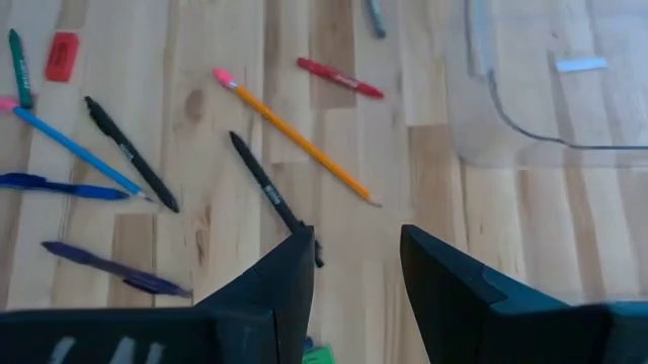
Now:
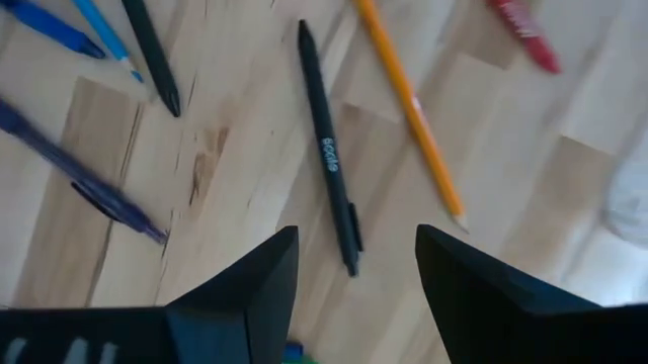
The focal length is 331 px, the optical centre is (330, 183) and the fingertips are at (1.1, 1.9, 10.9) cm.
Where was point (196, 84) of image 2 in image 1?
[184, 189]
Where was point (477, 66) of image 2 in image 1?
[338, 112]
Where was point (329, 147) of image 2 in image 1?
[271, 190]
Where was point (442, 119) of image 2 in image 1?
[333, 147]
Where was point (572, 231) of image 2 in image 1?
[449, 176]
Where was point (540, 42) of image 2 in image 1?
[366, 85]
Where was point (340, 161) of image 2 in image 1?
[281, 196]
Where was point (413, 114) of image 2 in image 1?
[314, 152]
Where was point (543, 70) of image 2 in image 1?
[376, 98]
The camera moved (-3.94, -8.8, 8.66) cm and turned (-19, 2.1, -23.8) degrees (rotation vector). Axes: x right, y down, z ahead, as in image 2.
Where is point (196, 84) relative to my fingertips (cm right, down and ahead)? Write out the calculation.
Same point in image 1: (184, 189)
Lens distortion: small
Without the rotation = (184, 189) rotated by (19, -2.1, 23.8) degrees = (192, 8)
Disparity in y = 8 − 84 = -76 px
Pixels from centre = 8 − 183 = -175 px
Depth = (focal length × move down − pixels from centre × move ahead) / disparity = (331 × (-8.8) − (-175) × 8.66) / (-76) = (-2912.8 − (-1515.5)) / (-76) = -1397.3 / (-76) = 18.4 cm
Right of the camera = (x − centre x) × depth / focal length = (196 − 330) × 18.4 / 331 = -7.4 cm
Down from the camera = (y − centre y) × depth / focal length = (84 − 183) × 18.4 / 331 = -5.5 cm
From the fingertips = (right, down, depth) − fingertips = (-7.4, -5.5, 18.4) − (1.1, 1.9, 10.9) = (-8.5, -7.4, 7.5) cm
Would the fingertips close on that exact spot? no
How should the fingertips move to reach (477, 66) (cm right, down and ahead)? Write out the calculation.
Same point in image 1: (338, 112)
Lens distortion: small
Without the rotation = (338, 112) rotated by (19, -2.1, 23.8) degrees = (383, -4)
Disparity in x = 383 − 477 = -94 px
Pixels from centre = 383 − 330 = 53 px
Depth = (focal length × move right − pixels from centre × move ahead) / disparity = (331 × (-3.94) − 53 × 8.66) / (-94) = (-1304.14 − 458.98) / (-94) = -1763.12 / (-94) = 18.8 cm
Right of the camera = (x − centre x) × depth / focal length = (477 − 330) × 18.8 / 331 = 8.3 cm
Down from the camera = (y − centre y) × depth / focal length = (66 − 183) × 18.8 / 331 = -6.6 cm
From the fingertips = (right, down, depth) − fingertips = (8.3, -6.6, 18.8) − (1.1, 1.9, 10.9) = (7.2, -8.5, 7.9) cm
Would the fingertips close on that exact spot? no
